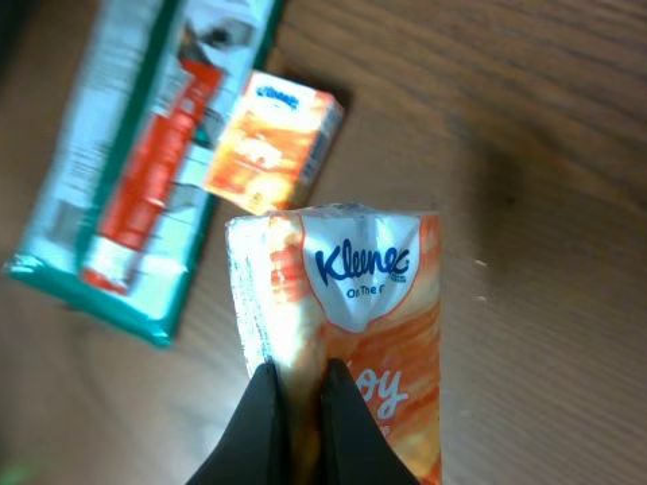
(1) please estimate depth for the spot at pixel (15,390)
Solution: Around 30.6 cm
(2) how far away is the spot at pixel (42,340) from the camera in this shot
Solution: Around 30.3 cm
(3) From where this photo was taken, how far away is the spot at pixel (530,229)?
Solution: Around 22.3 cm
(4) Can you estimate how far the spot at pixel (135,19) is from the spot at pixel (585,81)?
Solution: Around 27.5 cm
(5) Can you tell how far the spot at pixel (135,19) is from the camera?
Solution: Around 28.7 cm
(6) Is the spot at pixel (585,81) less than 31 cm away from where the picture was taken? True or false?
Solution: True
